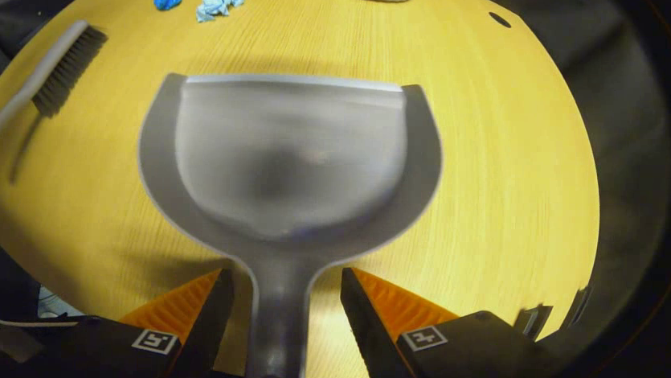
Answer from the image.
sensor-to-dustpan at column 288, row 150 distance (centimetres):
17.5
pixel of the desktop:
column 488, row 134
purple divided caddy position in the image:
not in this picture
